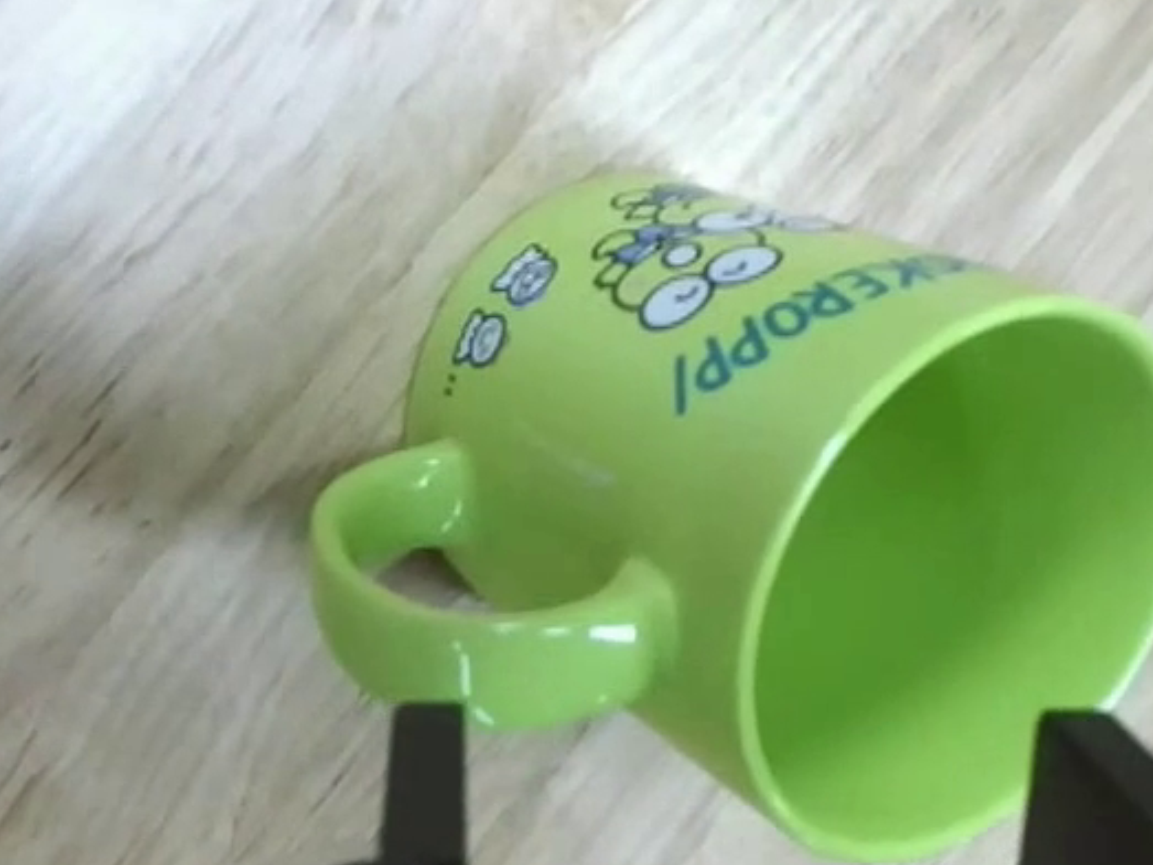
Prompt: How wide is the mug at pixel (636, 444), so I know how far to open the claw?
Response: Somewhere near 7.8 centimeters.

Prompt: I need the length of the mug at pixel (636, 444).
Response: Approximately 12.3 centimeters.

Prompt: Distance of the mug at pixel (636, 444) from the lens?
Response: It's 22.1 centimeters away.

